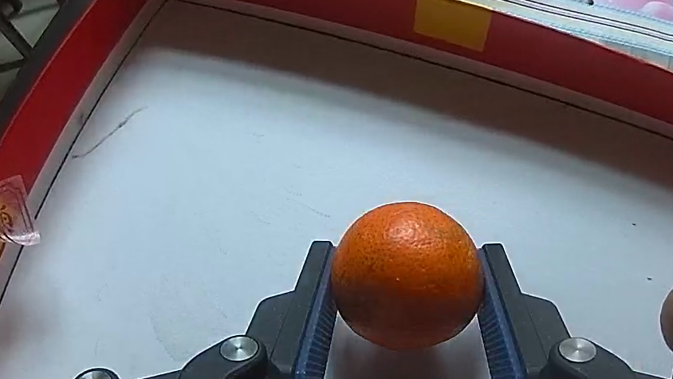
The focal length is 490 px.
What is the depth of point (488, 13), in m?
0.148
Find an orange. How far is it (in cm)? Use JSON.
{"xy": [407, 276], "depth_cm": 9.8}
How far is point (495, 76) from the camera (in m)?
0.167
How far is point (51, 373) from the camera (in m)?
0.115
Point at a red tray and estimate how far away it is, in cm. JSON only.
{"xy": [651, 92], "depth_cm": 15.0}
